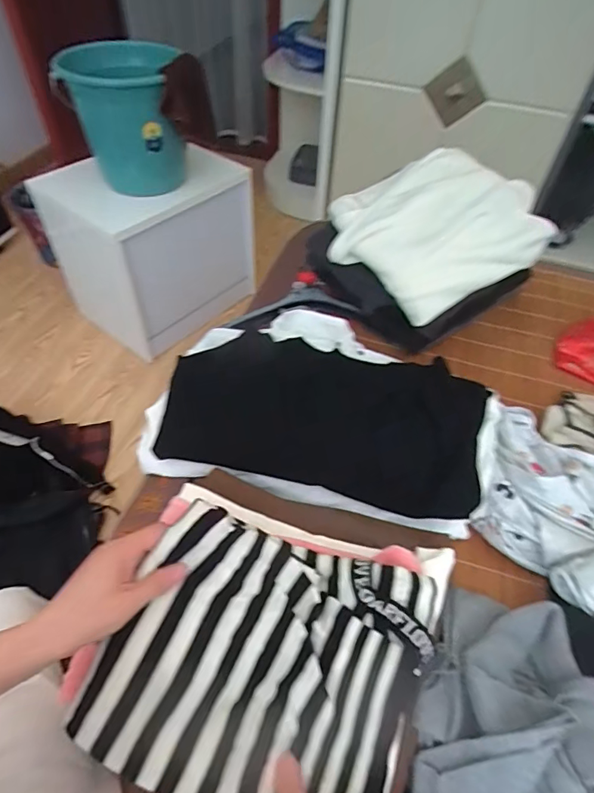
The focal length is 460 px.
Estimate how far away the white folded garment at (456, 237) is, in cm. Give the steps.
Endpoints: (335, 263), (500, 175)
Physical size ≈ 34.7 cm
Apparent size = √((500 − 335)² + (263 − 175)²) = 187 px
Distance = focal length × physical size / apparent size = 460 × 34.7 / 187 = 85.4 cm
